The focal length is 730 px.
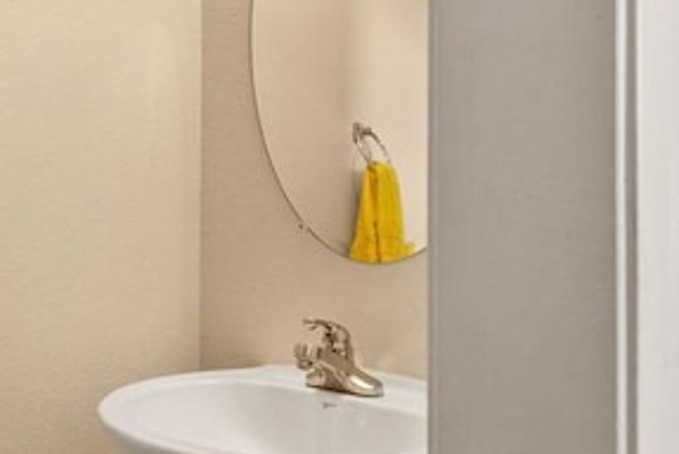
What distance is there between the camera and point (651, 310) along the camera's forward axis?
1.45 feet

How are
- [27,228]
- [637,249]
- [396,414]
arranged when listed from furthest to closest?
[27,228]
[396,414]
[637,249]

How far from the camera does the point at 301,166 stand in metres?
1.52

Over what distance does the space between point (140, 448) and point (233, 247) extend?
69cm

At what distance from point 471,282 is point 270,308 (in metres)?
1.10

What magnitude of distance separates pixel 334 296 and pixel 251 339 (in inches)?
10.0

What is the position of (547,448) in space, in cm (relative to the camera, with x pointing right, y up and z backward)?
(13, -14, -45)

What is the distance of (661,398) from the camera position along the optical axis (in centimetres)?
47

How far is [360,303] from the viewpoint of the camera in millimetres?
1415

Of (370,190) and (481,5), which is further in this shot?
(370,190)

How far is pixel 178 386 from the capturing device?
1334mm

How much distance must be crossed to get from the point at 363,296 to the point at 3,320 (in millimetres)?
663

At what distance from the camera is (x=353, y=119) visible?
1.46m

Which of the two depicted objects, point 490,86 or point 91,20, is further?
point 91,20

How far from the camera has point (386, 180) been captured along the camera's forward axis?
142cm

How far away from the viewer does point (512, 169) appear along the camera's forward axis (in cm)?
47

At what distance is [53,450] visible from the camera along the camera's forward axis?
1433 mm

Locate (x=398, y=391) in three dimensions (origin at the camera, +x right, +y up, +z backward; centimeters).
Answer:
(11, -29, -128)

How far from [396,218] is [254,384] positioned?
41cm

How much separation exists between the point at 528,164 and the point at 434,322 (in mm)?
129

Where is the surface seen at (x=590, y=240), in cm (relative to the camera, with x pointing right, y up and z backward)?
(15, -1, -43)

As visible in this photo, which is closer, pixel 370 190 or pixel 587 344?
pixel 587 344

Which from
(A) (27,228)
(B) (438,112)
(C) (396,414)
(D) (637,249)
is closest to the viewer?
(D) (637,249)
